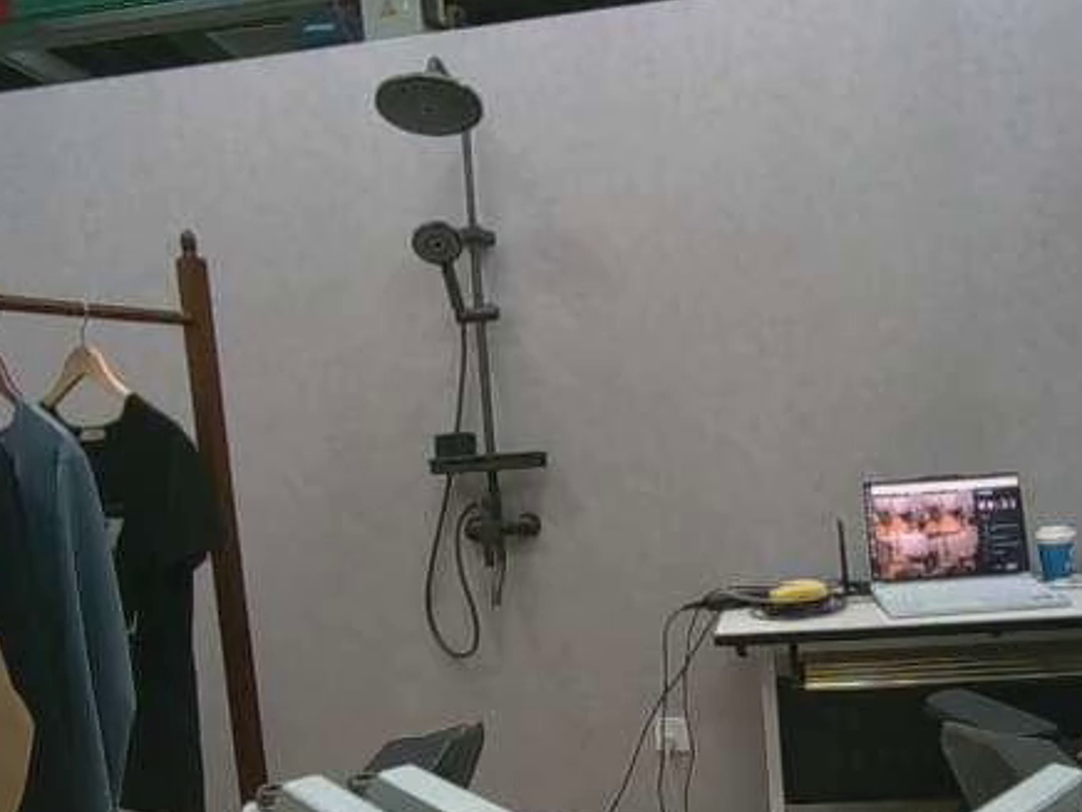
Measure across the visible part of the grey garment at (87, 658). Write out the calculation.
True span ≈ 51.1 cm
Edges: (38, 412), (117, 804)
Span in pixels = √((117 - 38)² + (804 - 412)²) = 400 px
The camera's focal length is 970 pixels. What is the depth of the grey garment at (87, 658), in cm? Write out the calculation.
Depth = focal length · true span / span in pixels = 970 · 51.1 / 400 = 123.9 cm
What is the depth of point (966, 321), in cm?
224.9
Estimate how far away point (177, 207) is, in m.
2.48
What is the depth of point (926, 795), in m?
2.14
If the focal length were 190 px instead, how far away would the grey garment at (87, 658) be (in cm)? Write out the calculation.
Depth = focal length · true span / span in pixels = 190 · 51.1 / 400 = 24.3 cm
